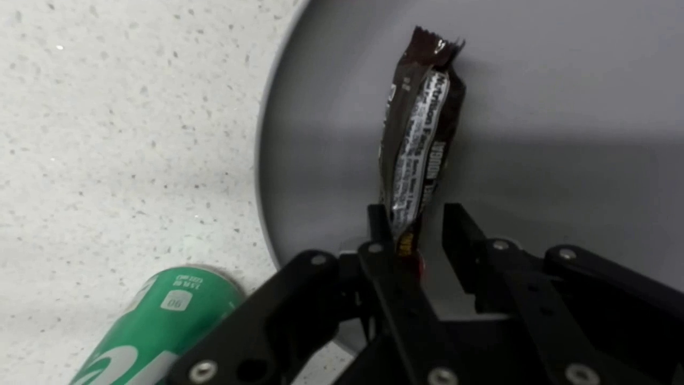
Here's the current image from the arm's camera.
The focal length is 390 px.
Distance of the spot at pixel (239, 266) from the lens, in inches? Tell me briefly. Roughly 8.2 inches.
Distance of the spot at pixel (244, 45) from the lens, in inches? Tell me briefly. Roughly 6.5 inches.
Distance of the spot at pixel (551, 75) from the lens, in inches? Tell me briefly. Roughly 6.8 inches.
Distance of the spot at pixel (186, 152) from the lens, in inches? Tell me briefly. Roughly 7.2 inches.
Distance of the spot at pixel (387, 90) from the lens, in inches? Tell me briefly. Roughly 6.8 inches.
